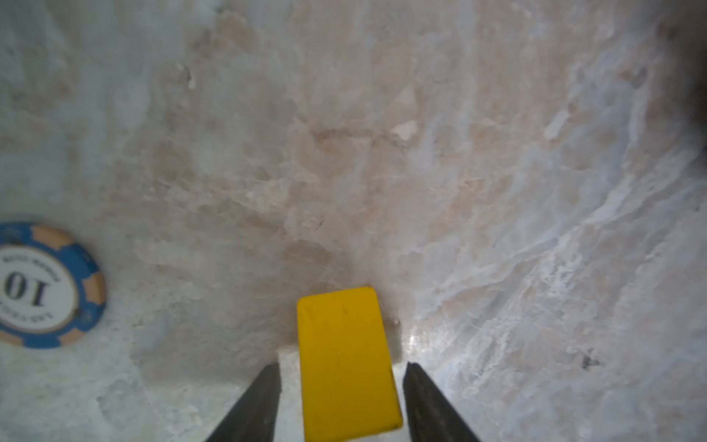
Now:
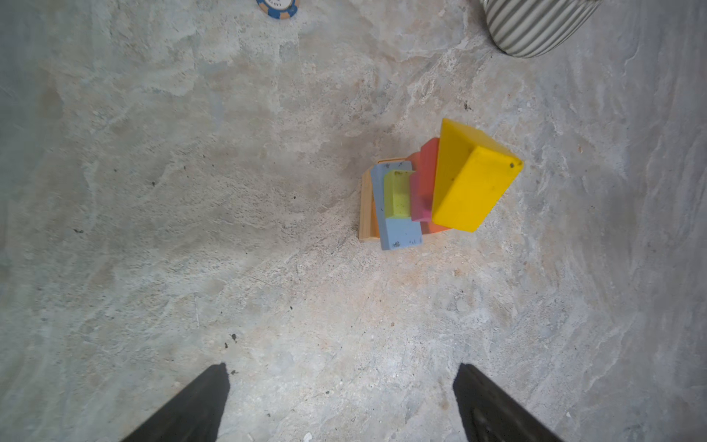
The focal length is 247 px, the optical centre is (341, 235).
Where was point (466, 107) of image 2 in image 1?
[587, 365]
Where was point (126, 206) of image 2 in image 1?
out of view
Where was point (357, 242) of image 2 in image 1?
out of view
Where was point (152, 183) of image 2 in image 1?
out of view
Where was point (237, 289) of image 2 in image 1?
out of view
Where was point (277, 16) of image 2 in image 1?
[55, 341]
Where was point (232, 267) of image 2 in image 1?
out of view
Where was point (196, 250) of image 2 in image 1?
out of view
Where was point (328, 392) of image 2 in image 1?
out of view
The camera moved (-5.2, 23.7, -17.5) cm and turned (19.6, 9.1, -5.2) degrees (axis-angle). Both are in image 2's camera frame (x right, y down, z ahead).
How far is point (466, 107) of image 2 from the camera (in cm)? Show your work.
Same point in image 1: (587, 365)
Lens distortion: small, but non-square pixels can throw off triangulation
Depth by eye ~ 27.8 cm
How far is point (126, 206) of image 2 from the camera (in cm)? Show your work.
Same point in image 1: out of view, so can't triangulate
Depth by eye ~ 19.0 cm
